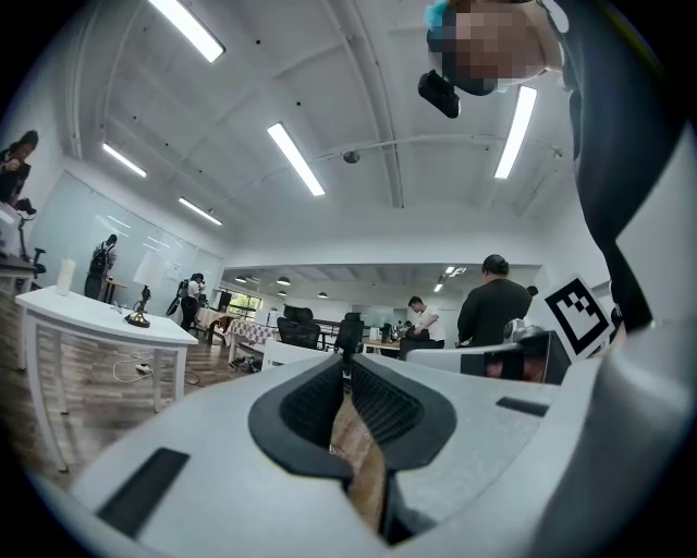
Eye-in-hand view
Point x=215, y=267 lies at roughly 4.32 meters from the camera.
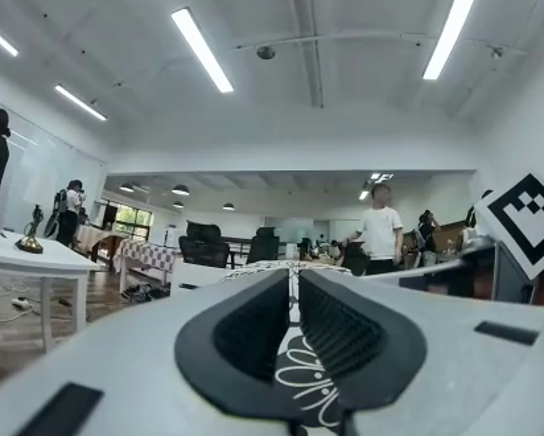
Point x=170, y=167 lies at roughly 3.89 meters from the camera.
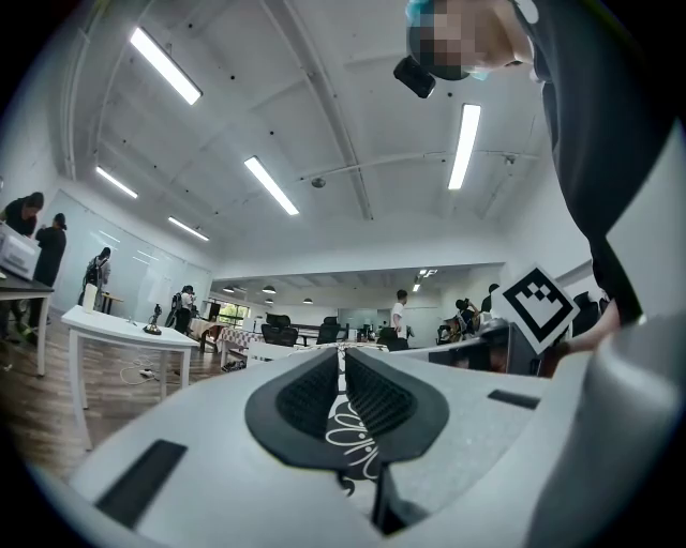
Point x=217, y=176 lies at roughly 2.64 meters from the camera.
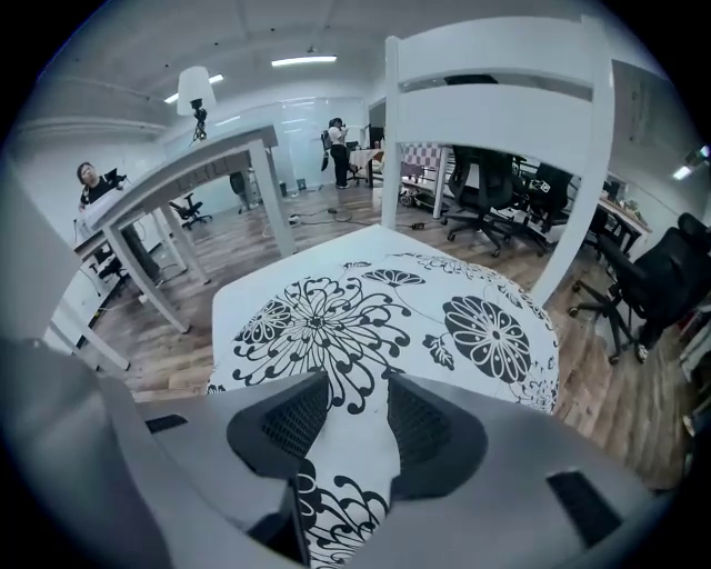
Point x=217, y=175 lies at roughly 0.51 meters from the camera.
